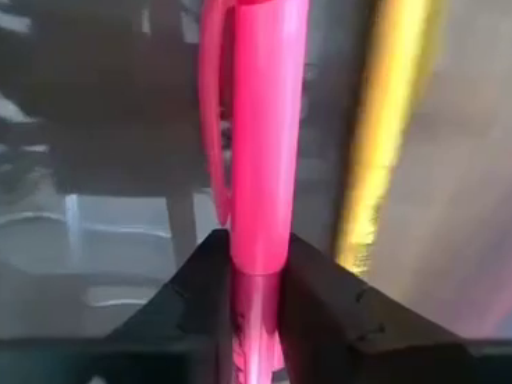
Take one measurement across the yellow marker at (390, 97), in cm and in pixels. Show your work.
Actual size ~ 1.6 cm
Edges: (361, 92), (415, 102)
Apparent size = sqrt((415 - 361)**2 + (102 - 92)**2) = 55 px
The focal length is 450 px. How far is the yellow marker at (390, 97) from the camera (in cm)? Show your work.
Depth = focal length * actual size / apparent size = 450 * 1.6 / 55 = 13.1 cm
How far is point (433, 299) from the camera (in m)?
0.189
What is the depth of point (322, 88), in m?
0.132
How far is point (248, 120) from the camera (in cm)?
7.7
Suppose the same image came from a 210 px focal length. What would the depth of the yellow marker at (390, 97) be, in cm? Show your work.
Depth = focal length * actual size / apparent size = 210 * 1.6 / 55 = 6.1 cm
